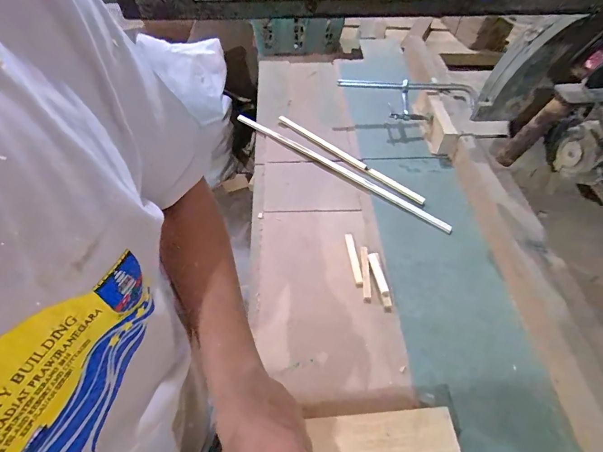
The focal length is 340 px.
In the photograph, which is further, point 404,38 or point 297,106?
point 404,38

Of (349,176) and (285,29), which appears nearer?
(349,176)

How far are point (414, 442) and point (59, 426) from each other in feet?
1.362

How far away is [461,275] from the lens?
1.961 ft

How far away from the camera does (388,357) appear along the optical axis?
21.32 inches

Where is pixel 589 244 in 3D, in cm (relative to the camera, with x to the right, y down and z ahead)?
(55.6, 3.6, 66.4)

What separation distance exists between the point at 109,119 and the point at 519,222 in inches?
25.79

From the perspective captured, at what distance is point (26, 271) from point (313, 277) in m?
0.491

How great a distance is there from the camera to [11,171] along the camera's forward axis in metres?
0.167

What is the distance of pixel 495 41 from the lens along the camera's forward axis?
123.3cm

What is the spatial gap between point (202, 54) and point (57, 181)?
146.3 centimetres

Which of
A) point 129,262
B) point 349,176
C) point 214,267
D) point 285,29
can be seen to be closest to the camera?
point 129,262

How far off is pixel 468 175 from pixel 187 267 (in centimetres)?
62.4

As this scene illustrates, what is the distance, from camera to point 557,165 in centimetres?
65.3

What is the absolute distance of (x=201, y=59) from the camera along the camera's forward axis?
4.794 ft

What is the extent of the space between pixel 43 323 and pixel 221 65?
62.15 inches

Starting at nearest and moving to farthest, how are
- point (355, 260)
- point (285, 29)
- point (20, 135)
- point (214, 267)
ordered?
point (20, 135)
point (214, 267)
point (355, 260)
point (285, 29)

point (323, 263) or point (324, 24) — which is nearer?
point (323, 263)

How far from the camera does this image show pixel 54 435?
22.6 cm

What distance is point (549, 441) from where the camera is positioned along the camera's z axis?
46.2cm

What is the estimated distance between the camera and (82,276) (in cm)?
20.8

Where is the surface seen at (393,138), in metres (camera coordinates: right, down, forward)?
(0.229, -0.217, 0.856)

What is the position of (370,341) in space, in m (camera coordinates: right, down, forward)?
(0.110, 0.186, 0.551)
